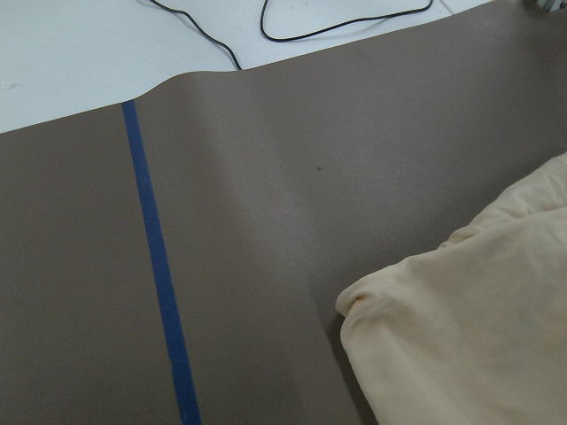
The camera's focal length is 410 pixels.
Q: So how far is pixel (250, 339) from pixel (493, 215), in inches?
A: roughly 6.1 inches
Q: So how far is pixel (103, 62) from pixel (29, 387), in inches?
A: roughly 16.4 inches
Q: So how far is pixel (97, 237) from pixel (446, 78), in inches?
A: roughly 11.3 inches
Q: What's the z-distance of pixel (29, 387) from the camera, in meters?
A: roughly 0.223 meters
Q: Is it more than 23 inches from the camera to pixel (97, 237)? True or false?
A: false
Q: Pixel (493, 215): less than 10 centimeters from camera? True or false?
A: false
